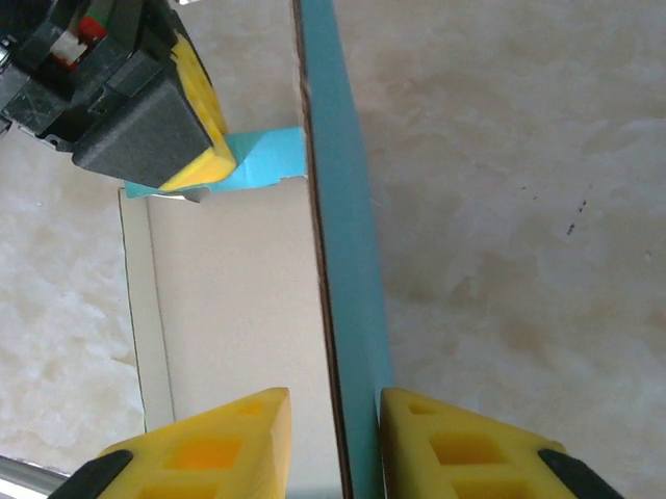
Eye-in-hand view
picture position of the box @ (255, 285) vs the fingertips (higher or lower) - Higher
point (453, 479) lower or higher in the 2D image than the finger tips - Lower
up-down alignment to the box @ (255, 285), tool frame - Down 55 mm
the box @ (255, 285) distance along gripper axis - 151 mm
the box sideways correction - Left 48 mm
